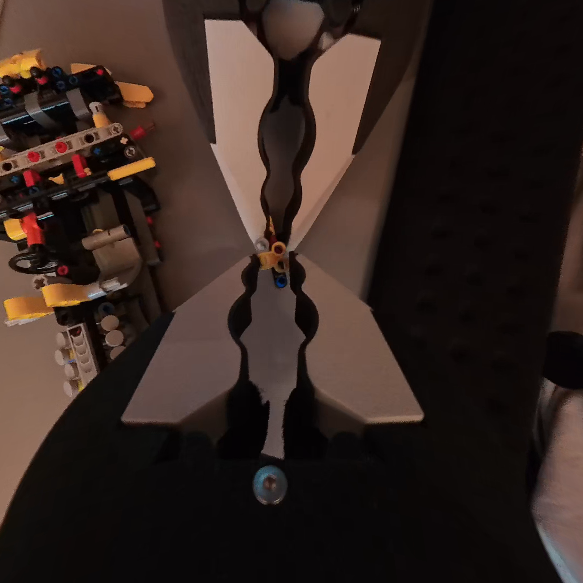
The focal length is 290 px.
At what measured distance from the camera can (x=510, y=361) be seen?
0.168m

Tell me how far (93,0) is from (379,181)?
232mm

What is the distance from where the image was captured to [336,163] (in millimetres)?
132

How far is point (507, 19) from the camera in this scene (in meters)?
0.179

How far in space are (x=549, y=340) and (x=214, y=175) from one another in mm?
229

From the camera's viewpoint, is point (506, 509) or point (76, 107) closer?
point (506, 509)

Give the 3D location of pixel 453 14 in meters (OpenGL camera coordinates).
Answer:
(0.100, 0.173, -0.181)

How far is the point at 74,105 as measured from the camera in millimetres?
155

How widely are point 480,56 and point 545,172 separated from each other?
0.265 ft

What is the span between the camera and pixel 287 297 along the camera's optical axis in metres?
0.184

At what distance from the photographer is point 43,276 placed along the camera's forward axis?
0.120 metres

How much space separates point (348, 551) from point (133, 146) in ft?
0.623

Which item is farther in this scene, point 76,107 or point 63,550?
point 76,107

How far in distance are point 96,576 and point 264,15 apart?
0.166m

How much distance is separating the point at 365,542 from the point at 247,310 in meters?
0.072

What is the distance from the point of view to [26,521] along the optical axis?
0.047m

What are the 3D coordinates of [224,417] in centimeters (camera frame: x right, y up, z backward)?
(-1.7, -3.0, -7.0)

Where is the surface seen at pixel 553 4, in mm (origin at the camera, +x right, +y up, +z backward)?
(159, 175, -181)

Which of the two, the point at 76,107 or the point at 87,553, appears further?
the point at 76,107

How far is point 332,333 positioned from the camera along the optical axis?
88mm

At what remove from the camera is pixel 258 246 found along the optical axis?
0.152 metres
